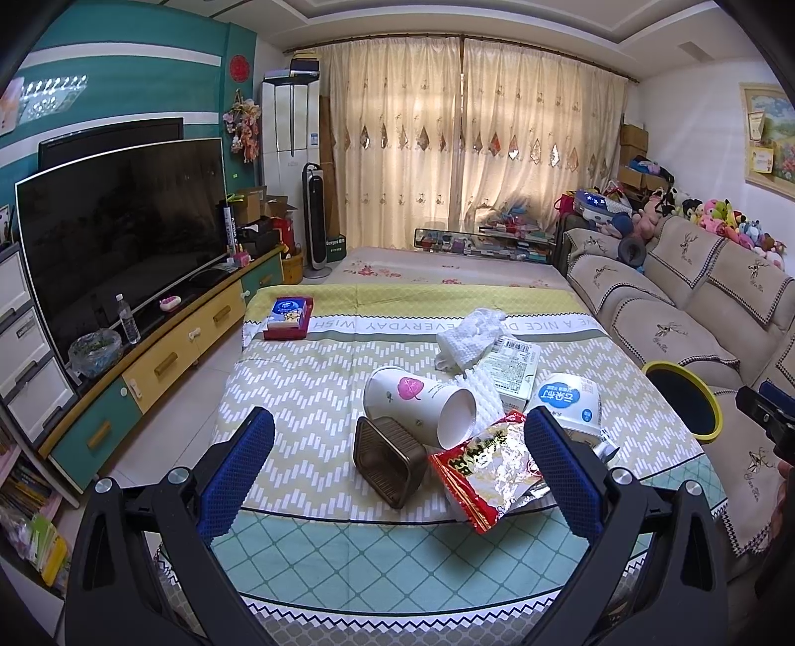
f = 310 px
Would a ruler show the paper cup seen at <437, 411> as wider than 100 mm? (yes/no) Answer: No.
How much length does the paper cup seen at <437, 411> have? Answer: 106 mm.
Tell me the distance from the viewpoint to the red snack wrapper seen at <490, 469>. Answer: 212 mm.
